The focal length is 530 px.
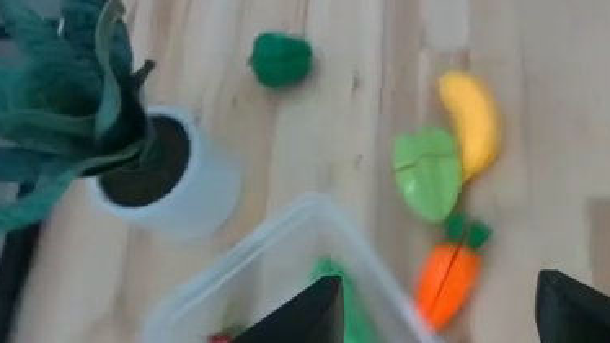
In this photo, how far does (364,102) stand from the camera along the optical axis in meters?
0.475

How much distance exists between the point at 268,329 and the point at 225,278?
0.323 metres

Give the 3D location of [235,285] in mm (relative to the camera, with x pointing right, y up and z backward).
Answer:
(-55, -92, -437)

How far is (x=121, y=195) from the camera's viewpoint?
0.436 metres

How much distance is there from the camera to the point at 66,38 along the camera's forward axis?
0.353 meters

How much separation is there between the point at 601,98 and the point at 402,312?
9.64 inches

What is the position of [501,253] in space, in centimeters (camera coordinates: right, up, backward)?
(14.9, -6.2, -38.2)

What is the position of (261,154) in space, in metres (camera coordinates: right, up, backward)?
(-0.037, 0.015, -0.490)

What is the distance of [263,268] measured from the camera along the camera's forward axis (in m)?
0.445

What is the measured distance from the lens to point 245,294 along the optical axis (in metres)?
0.441

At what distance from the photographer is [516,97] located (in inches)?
16.85

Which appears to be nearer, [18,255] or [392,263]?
[392,263]

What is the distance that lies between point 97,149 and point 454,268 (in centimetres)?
24.5

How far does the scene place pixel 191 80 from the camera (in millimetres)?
552

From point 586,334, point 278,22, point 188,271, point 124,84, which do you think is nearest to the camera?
point 586,334

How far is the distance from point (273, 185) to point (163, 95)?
0.162 metres

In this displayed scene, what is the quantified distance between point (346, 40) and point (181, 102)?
172 millimetres

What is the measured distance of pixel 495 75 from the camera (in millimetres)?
442

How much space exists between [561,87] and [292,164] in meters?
0.239

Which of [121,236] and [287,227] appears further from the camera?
[121,236]

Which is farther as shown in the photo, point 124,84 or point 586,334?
point 124,84

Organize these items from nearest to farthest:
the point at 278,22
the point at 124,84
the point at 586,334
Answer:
the point at 586,334
the point at 124,84
the point at 278,22

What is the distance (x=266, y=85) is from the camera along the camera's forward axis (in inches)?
20.31
